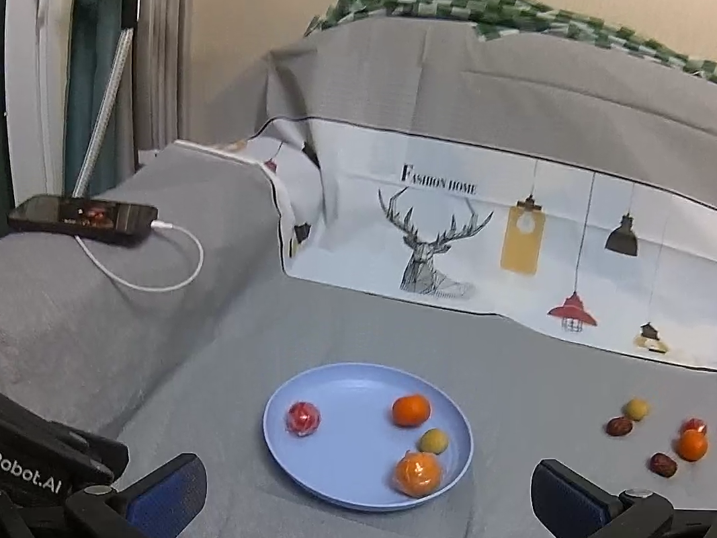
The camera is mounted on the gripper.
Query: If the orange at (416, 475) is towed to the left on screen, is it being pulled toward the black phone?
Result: Yes
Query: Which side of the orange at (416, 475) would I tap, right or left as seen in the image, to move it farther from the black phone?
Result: Left
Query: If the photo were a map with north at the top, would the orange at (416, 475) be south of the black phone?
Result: Yes
